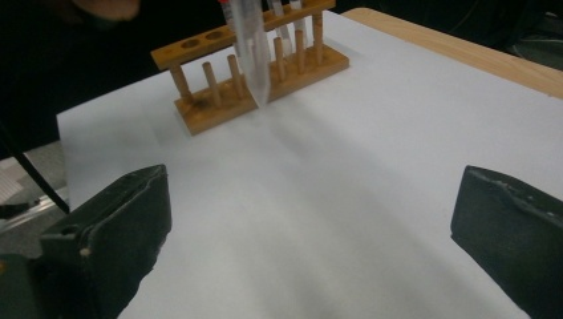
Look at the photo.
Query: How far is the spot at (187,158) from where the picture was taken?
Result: 325 mm
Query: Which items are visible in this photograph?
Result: A wooden rack, clear tubes, a white surface with a wooden edge and two dark gripper fingers are visible.
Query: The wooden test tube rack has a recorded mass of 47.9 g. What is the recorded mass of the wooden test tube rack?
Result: 47.9 g
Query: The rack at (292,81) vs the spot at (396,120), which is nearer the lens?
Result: The spot at (396,120)
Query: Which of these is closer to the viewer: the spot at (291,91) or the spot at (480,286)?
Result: The spot at (480,286)
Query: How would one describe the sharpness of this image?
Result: Somewhat soft and grainy.
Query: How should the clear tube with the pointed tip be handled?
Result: It should be gripped gently and kept upright so that it is neither crushed nor spilled.
